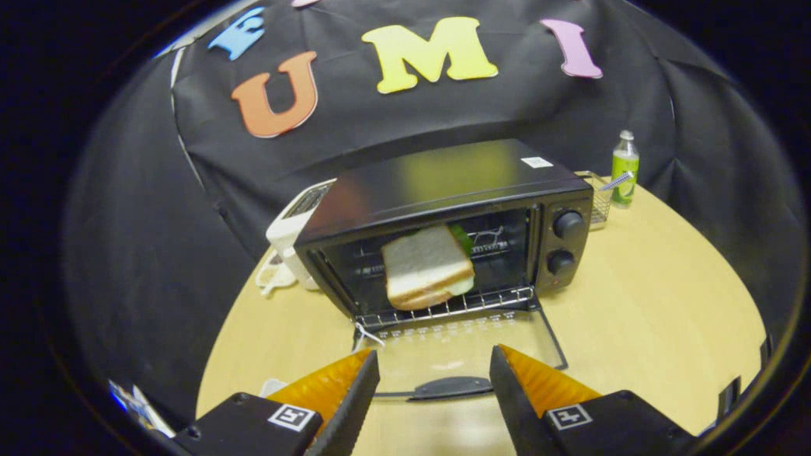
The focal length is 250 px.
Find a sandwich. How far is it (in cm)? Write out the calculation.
Position in the image: (428, 266)
Opposite edges: (385, 273), (471, 262)
Size in pixels = √((471 - 385)² + (273 - 262)²) = 87 px
Physical size ≈ 10.4 cm
Distance = focal length · physical size / size in pixels = 250 · 10.4 / 87 = 29.9 cm
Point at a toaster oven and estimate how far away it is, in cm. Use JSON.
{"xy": [445, 220], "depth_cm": 22.9}
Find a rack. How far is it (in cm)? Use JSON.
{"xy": [449, 307], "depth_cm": 31.3}
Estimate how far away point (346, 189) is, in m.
0.325
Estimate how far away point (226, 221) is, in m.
0.671
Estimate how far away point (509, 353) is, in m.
0.127
